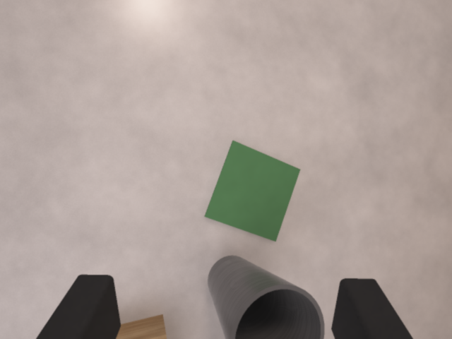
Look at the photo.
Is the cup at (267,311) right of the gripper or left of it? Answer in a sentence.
To center on the cup at (267,311), the arm must translate right.

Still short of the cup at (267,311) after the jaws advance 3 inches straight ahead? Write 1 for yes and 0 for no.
1

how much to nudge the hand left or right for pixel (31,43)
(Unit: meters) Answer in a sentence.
The side offset from the fingertips to pixel (31,43) works out to 0.165 meters left.

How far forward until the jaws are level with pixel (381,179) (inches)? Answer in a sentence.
Depth-wise, along the approach, pixel (381,179) lies in front of the fingers by 10.0 inches.

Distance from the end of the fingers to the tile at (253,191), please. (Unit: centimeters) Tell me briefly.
The tile at (253,191) lies roughly 21.7 centimeters from the fingertips.

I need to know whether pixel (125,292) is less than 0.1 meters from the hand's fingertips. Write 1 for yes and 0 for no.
0

